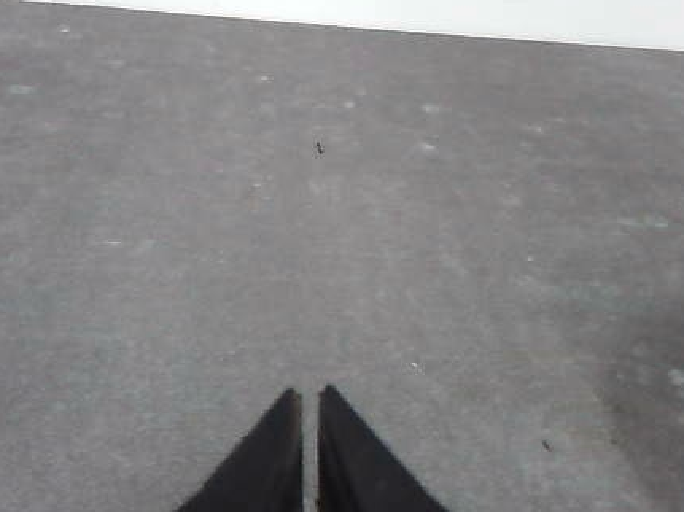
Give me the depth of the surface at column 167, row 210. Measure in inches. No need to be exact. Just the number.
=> 15
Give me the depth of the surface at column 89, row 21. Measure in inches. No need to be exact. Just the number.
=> 25
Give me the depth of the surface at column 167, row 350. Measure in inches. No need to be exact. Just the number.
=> 12
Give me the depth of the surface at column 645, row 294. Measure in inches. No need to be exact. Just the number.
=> 15
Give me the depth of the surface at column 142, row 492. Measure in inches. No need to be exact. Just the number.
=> 10
